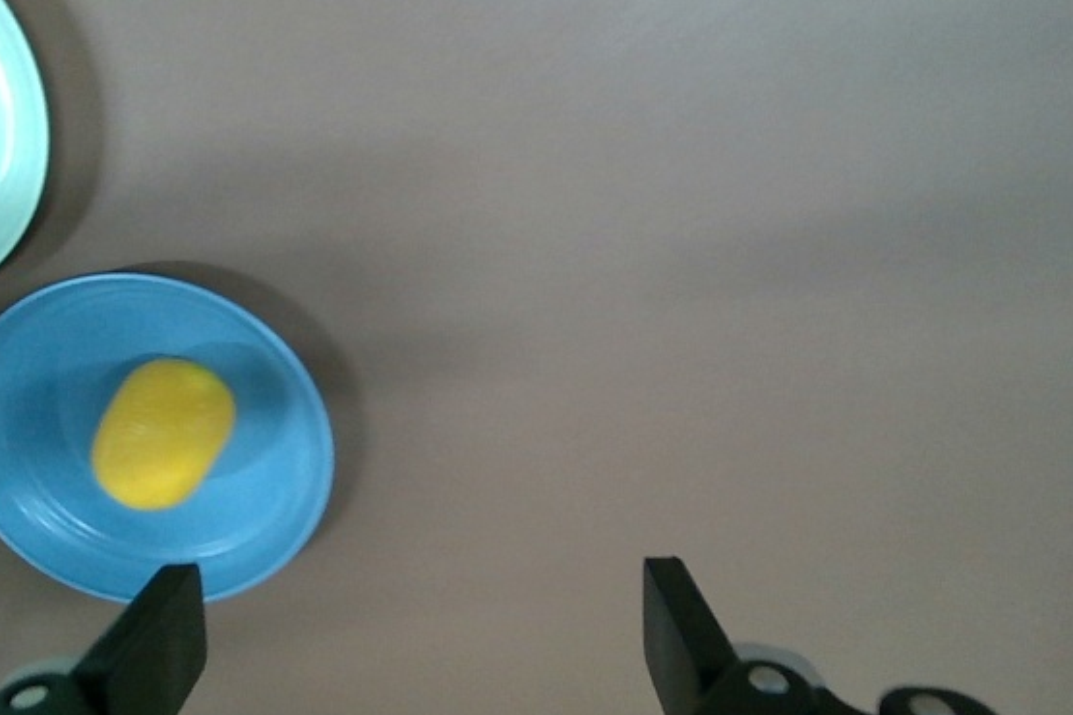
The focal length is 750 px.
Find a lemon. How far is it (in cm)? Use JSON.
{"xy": [163, 433], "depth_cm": 36.2}
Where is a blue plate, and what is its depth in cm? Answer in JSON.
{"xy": [35, 499], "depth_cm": 42.3}
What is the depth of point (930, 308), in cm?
40.6
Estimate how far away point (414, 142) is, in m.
0.371
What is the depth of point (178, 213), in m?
0.380
